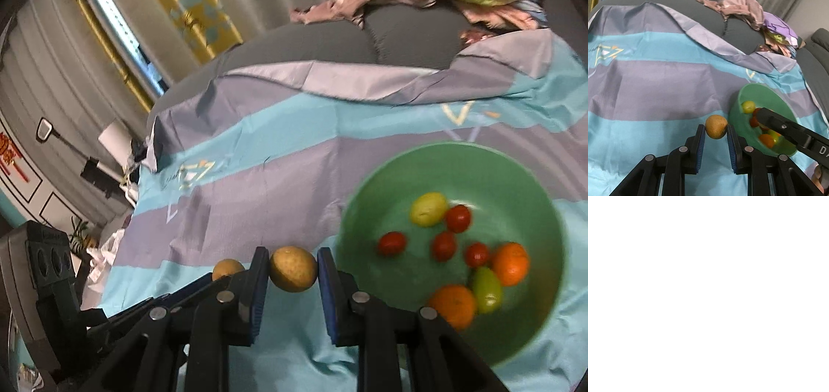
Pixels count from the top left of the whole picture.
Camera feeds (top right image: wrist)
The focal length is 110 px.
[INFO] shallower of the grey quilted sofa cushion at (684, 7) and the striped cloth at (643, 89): striped cloth
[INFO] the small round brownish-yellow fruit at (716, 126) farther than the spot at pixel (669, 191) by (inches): 3.0
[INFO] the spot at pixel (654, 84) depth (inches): 10.2
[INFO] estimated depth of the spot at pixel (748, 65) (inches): 18.7
